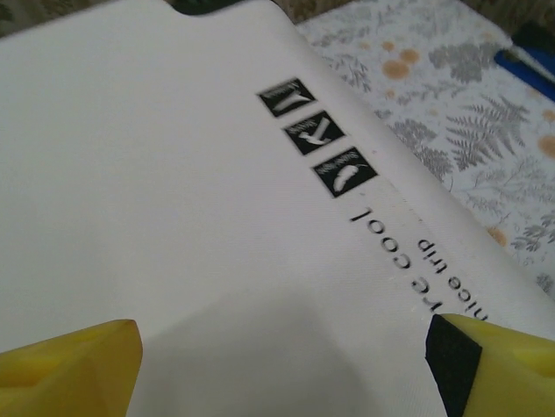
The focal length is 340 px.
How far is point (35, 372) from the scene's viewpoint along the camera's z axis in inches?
2.83

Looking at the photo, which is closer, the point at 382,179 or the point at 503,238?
the point at 382,179

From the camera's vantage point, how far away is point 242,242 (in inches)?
6.03

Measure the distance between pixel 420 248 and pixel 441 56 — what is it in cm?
49.2

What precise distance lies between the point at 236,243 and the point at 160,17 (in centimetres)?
17.3

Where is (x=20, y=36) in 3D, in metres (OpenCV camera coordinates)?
(-0.164, -0.110, 0.217)

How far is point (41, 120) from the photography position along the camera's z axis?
7.31 inches

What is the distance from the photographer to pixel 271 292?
14.4 centimetres

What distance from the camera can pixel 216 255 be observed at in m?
0.150

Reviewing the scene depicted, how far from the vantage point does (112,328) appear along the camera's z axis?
0.083 meters

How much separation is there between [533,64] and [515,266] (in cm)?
46.6

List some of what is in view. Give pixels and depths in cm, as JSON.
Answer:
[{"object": "bare lid", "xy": [172, 218], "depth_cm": 15.8}]

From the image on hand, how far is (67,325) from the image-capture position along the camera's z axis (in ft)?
0.445

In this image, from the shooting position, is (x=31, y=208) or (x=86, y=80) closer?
(x=31, y=208)

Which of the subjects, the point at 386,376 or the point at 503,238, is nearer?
the point at 386,376

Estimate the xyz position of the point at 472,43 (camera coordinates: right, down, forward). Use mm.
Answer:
(313, -265, 542)

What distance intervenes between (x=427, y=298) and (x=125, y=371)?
0.117 meters

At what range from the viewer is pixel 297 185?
0.548ft
